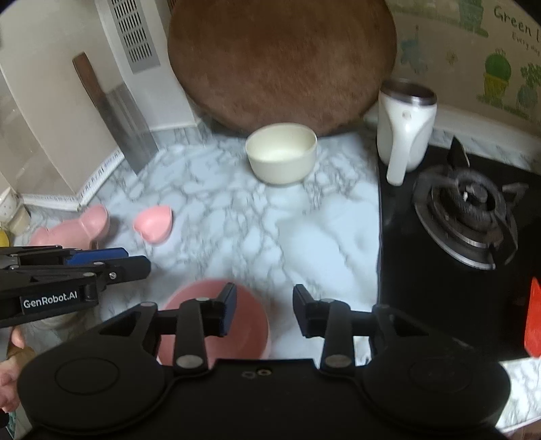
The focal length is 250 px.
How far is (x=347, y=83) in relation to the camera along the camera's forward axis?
348 millimetres

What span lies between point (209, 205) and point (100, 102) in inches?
12.17

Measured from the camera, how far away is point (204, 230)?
0.362 metres

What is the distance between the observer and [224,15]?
278mm

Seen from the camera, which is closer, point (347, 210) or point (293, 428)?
point (293, 428)

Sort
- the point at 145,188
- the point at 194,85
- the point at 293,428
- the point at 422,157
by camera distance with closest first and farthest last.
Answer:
1. the point at 293,428
2. the point at 422,157
3. the point at 194,85
4. the point at 145,188

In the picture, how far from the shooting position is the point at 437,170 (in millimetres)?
350

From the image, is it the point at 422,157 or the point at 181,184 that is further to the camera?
the point at 181,184

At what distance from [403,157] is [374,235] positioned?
4.54 inches

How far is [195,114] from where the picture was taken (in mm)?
472

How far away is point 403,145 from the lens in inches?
11.10

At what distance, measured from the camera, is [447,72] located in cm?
34.1

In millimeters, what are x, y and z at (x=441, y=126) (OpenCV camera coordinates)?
(402, -235, 435)

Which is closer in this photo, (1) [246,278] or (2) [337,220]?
(1) [246,278]

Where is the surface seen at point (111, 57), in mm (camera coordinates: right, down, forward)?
(-321, -360, 357)

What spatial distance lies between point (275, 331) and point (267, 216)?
0.541ft

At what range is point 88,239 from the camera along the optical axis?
0.334 metres

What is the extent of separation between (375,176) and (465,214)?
0.539 ft

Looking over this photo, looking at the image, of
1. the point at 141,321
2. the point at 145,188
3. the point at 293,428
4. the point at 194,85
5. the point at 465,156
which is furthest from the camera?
the point at 145,188

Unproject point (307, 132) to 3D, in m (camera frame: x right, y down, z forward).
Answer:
(0.069, -0.159, 0.387)

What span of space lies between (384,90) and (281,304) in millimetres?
322

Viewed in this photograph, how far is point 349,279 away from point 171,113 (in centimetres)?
46.9

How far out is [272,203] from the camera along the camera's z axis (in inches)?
14.68
